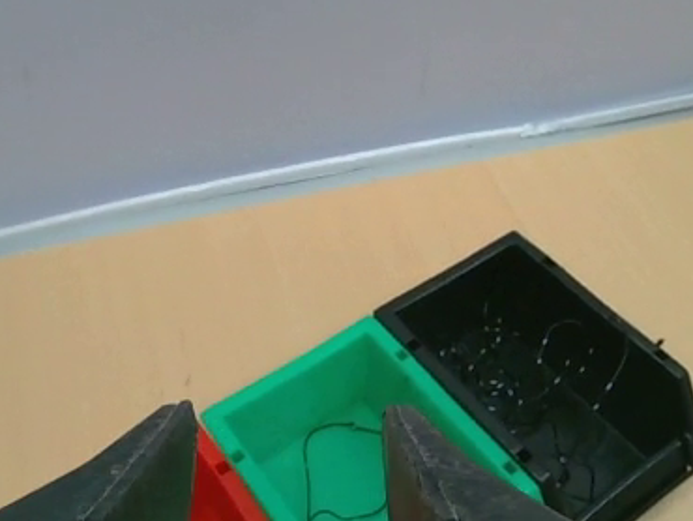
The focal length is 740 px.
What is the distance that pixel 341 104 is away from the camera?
2.025ft

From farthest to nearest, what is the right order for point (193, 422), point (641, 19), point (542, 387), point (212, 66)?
point (641, 19) → point (212, 66) → point (542, 387) → point (193, 422)

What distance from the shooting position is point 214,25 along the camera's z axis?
534 mm

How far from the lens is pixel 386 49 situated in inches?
23.34

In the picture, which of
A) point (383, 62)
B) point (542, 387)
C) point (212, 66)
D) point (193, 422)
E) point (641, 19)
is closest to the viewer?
point (193, 422)

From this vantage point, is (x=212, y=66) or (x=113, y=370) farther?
(x=212, y=66)

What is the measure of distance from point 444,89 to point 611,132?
0.547 ft

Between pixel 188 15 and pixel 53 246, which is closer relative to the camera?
pixel 188 15

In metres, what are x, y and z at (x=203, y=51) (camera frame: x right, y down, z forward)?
(-0.105, -0.150, 0.545)

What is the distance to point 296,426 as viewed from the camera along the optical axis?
1.481 feet

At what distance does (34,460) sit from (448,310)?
28.6 centimetres

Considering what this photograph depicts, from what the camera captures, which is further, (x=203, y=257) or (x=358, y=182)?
(x=358, y=182)

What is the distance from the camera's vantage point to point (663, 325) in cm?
53.9

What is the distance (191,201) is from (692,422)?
1.350 ft

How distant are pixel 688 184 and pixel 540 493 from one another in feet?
1.224

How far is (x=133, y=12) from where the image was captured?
1.668ft

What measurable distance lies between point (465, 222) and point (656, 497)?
0.265m

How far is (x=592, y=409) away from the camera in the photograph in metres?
0.484

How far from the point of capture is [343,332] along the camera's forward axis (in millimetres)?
435

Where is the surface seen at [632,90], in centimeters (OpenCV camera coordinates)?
(26.3, -15.4, 70.3)

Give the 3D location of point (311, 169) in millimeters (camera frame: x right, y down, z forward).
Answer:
(-31, -77, 645)

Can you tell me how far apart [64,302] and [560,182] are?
41.7 centimetres

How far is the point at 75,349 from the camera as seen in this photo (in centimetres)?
51.8
